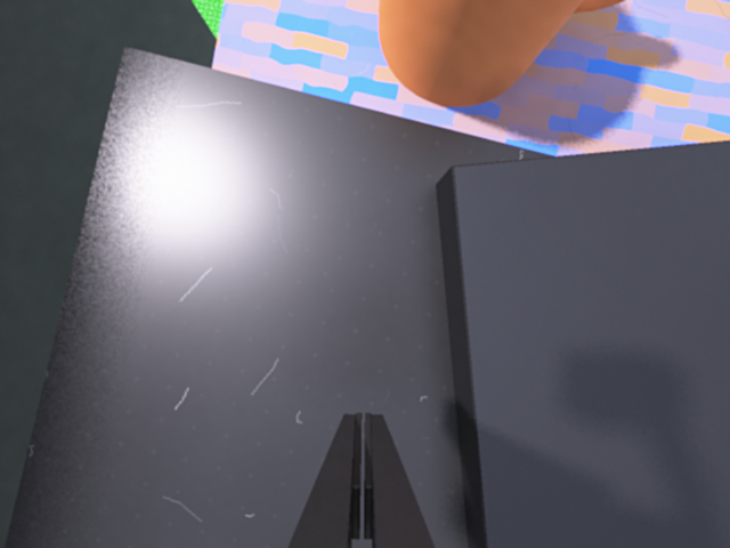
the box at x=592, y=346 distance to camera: 162 mm
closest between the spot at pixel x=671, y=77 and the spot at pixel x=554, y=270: The spot at pixel x=554, y=270
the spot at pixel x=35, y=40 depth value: 405 mm
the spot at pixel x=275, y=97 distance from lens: 198 mm
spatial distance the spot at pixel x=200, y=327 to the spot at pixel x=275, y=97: 125 mm
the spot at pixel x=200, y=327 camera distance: 200 mm
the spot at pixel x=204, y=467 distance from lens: 201 mm
